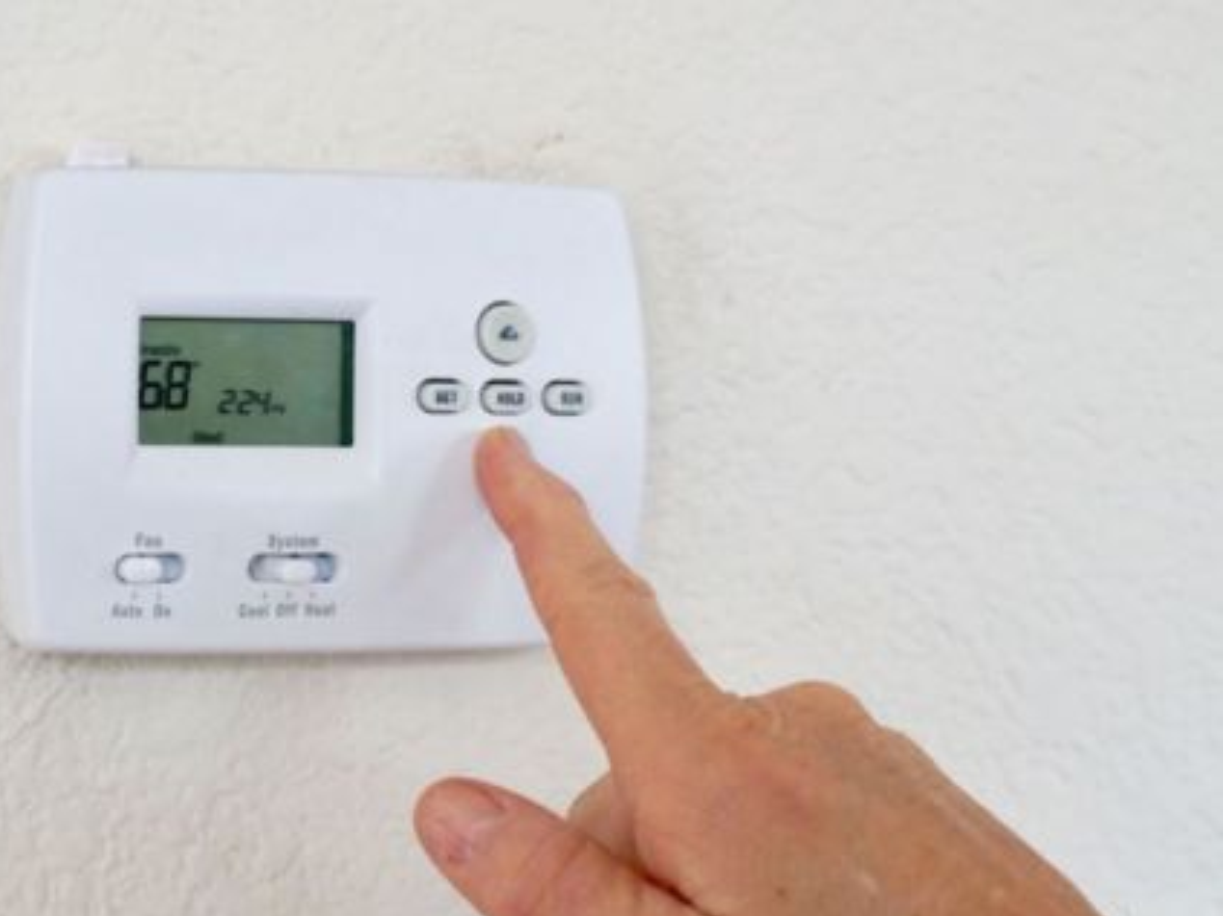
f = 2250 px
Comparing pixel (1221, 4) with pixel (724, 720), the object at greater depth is pixel (1221, 4).
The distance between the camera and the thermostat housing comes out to 42.2 centimeters.
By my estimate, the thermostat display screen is 41.9 centimeters from the camera.
